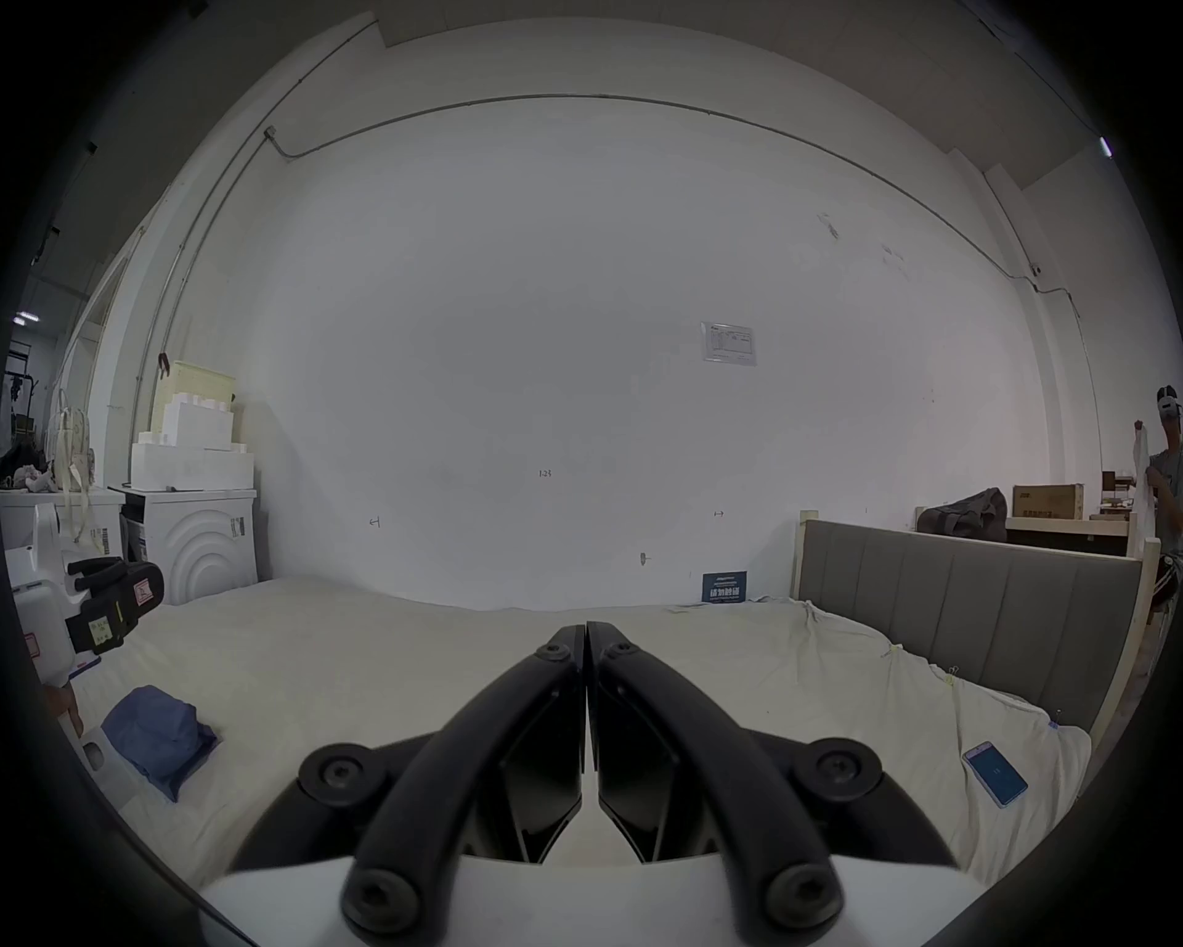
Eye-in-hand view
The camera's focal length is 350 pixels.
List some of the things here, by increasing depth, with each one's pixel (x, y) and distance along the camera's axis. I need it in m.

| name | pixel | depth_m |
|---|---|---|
| dark blue card | [719, 587] | 1.167 |
| white paper sign | [721, 342] | 1.199 |

